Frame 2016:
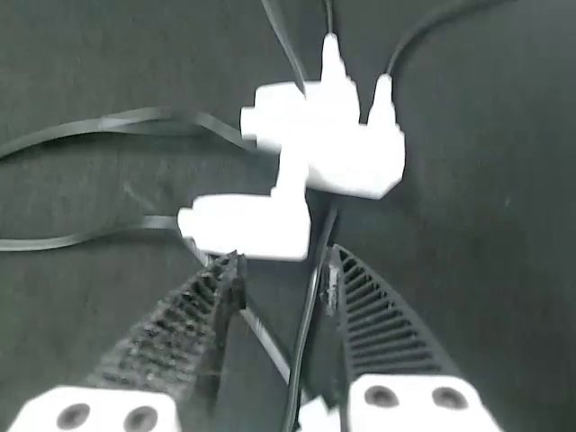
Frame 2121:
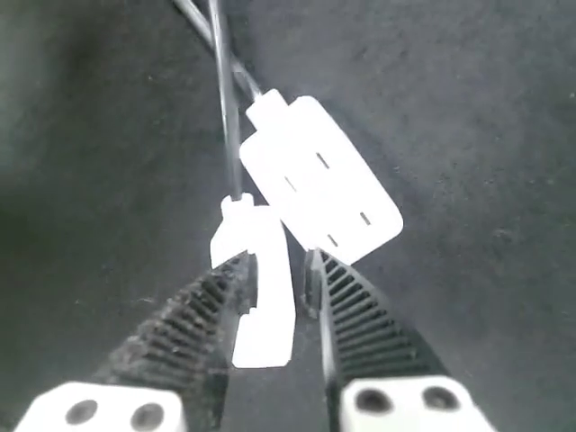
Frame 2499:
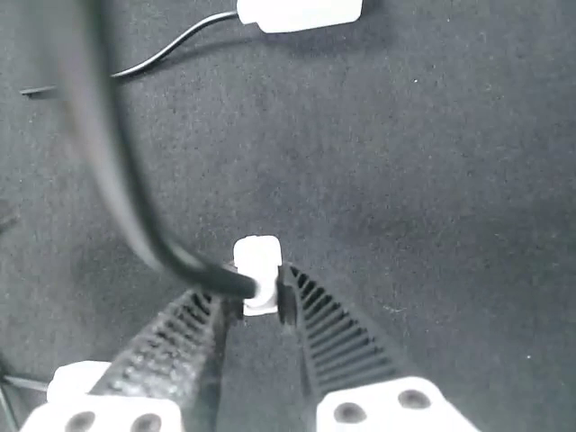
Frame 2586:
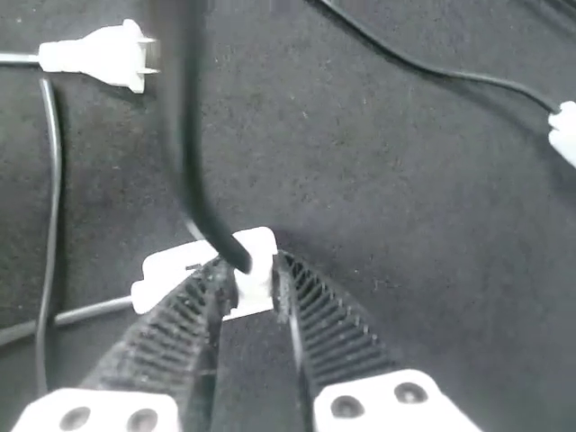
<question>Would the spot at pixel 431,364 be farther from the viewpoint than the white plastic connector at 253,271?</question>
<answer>yes</answer>
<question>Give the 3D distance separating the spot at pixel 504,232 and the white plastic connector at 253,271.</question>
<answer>About 117 millimeters.</answer>
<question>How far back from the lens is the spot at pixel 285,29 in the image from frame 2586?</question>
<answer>About 174 millimeters.</answer>
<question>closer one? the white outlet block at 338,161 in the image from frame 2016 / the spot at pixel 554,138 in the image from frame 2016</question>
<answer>The white outlet block at 338,161 in the image from frame 2016 is closer.</answer>
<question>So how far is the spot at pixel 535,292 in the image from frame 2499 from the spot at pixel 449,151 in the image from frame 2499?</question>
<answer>About 68 millimeters, straight-line.</answer>
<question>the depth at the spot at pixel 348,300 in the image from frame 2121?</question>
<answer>104 millimeters, roughly.</answer>
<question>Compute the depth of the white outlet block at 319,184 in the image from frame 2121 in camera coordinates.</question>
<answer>I'd estimate 136 millimeters.</answer>
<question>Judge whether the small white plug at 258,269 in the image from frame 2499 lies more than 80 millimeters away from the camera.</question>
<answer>yes</answer>
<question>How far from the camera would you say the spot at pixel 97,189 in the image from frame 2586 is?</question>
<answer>It's 164 millimeters away.</answer>
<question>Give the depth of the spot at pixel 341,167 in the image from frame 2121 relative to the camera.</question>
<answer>134 millimeters, roughly.</answer>
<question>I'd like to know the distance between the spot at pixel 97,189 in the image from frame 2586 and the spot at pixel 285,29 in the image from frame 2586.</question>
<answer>Just about 102 millimeters.</answer>
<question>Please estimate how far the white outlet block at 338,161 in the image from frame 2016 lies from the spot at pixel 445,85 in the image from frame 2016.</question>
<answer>That's roughly 84 millimeters.</answer>
